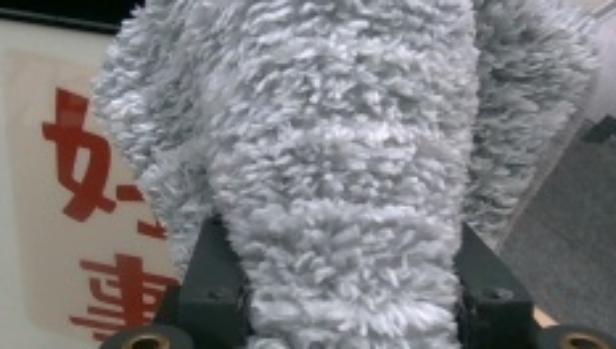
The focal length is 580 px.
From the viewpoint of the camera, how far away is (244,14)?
0.085m

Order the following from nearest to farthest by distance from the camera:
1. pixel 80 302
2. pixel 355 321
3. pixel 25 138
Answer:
pixel 355 321, pixel 25 138, pixel 80 302

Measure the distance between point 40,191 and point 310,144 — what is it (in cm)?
12.6

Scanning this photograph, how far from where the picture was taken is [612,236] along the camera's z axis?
1286 millimetres

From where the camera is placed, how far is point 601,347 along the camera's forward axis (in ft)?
0.238

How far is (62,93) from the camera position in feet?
0.524

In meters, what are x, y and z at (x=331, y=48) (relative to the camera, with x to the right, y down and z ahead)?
(0.003, -0.017, 0.083)

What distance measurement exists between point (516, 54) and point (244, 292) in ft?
0.198

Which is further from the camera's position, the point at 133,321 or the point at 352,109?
the point at 133,321

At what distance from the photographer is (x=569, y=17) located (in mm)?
98

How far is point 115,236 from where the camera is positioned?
0.589 feet

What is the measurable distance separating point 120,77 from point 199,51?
0.066ft

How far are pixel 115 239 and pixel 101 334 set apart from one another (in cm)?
4.5

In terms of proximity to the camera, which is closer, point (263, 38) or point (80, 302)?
point (263, 38)

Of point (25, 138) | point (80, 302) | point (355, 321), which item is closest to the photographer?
point (355, 321)

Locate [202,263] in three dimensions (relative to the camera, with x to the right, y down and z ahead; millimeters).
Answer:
(-16, 13, 86)

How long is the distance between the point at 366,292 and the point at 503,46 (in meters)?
0.050

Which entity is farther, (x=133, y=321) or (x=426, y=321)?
(x=133, y=321)

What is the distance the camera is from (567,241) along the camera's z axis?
127.2 cm

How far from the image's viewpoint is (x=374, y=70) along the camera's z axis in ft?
0.270

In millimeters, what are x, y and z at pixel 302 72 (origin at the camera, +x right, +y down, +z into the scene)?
(-1, -14, 83)

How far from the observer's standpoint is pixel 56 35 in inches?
6.01
